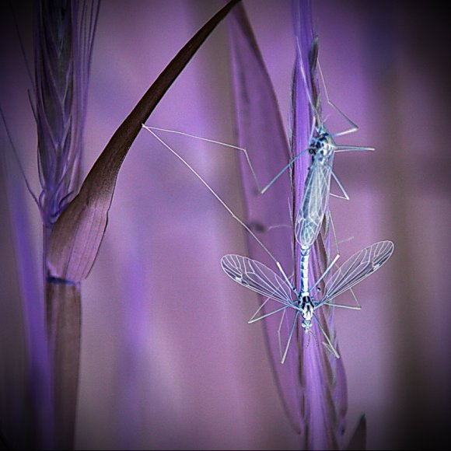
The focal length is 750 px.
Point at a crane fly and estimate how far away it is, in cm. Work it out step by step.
Pixel: (305, 298)
Edges: (236, 281), (390, 255)
Apparent span = √((390 - 236)² + (281 - 255)²) = 156 px
Actual span ≈ 2.8 cm
Depth = focal length · actual span / apparent span = 750 · 2.8 / 156 = 13.5 cm
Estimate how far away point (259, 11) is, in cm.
15.1
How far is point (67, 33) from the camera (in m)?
0.12
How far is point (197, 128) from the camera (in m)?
0.16
